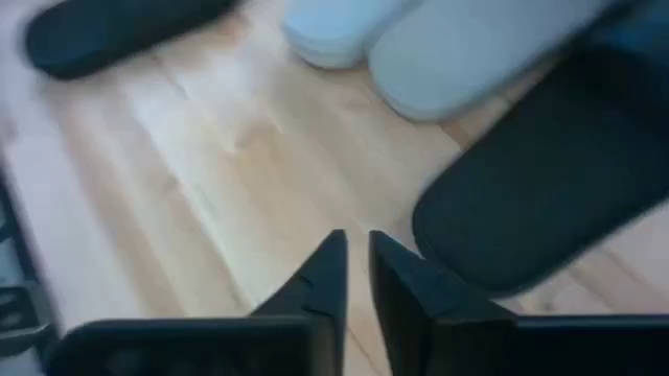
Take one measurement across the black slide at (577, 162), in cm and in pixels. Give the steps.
True size ≈ 8.2 cm
Endpoints: (520, 101), (631, 219)
Apparent size = √((631 - 520)² + (219 - 101)²) = 162 px
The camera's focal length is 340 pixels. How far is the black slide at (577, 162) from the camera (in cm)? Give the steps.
Depth = focal length · true size / apparent size = 340 · 8.2 / 162 = 17.2 cm
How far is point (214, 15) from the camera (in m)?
0.308
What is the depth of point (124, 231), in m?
0.273
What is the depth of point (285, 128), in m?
0.263
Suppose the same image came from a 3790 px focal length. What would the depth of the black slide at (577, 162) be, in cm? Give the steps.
Depth = focal length · true size / apparent size = 3790 · 8.2 / 162 = 191.8 cm
